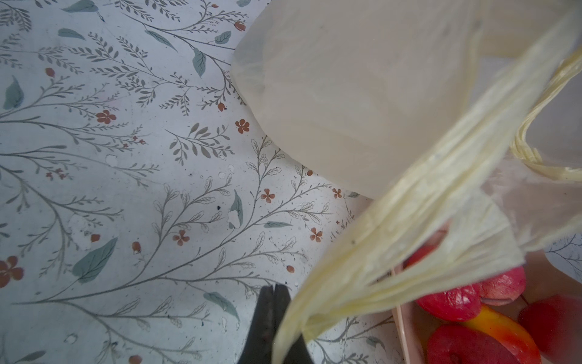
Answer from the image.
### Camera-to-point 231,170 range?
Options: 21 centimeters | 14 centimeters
21 centimeters

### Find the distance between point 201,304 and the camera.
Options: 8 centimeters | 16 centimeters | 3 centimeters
16 centimeters

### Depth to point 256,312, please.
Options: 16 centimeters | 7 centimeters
7 centimeters

